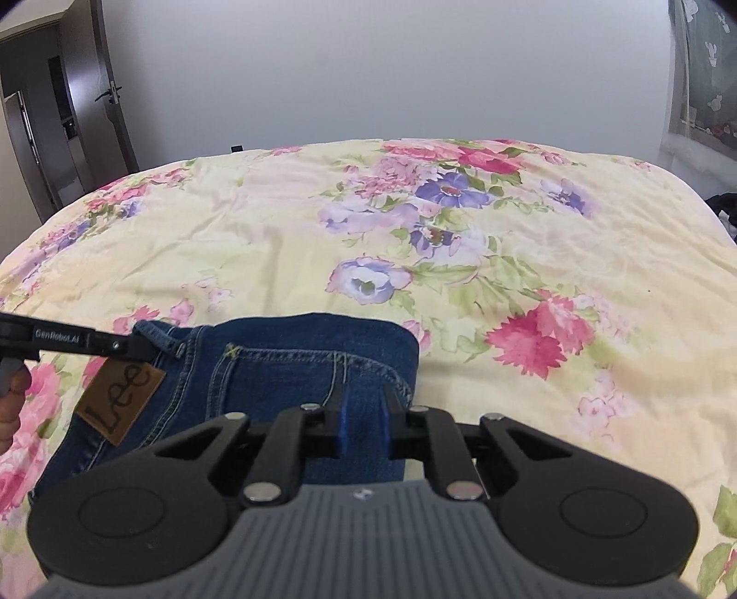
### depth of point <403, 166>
21.3 inches

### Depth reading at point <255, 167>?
25.6 inches

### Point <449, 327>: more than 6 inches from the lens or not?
Yes

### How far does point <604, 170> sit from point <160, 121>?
95.7 inches

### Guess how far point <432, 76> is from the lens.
53.7 inches

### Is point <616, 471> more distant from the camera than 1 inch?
Yes

